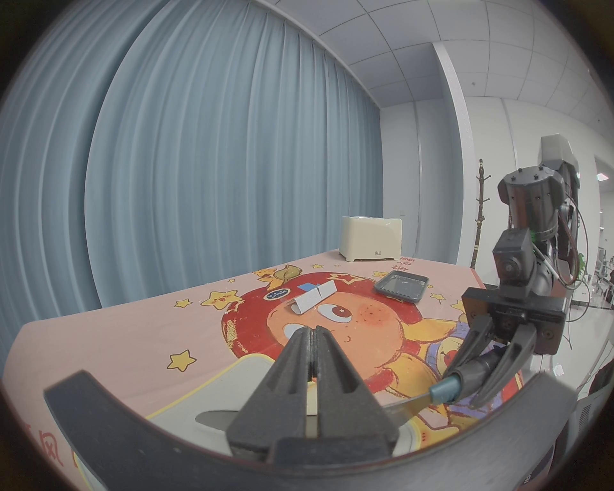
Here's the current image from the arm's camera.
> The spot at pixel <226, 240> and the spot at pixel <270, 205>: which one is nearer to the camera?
the spot at pixel <226, 240>
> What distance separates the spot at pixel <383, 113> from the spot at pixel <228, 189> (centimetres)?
~305.6 cm
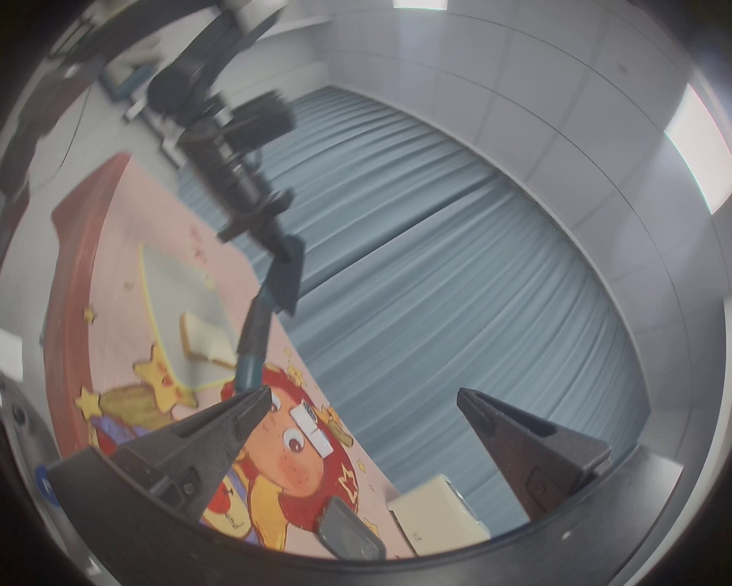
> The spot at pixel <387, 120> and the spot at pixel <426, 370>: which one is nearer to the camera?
the spot at pixel <426, 370>
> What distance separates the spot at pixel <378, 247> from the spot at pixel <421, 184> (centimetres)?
~67.5 cm
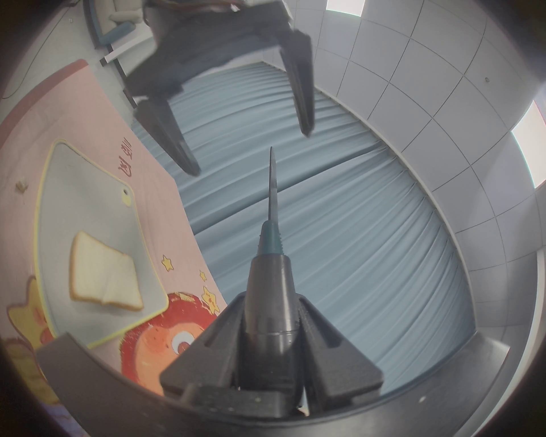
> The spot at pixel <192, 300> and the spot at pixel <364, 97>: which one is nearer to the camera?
the spot at pixel <192, 300>
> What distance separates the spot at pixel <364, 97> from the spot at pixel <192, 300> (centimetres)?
~224.7 cm
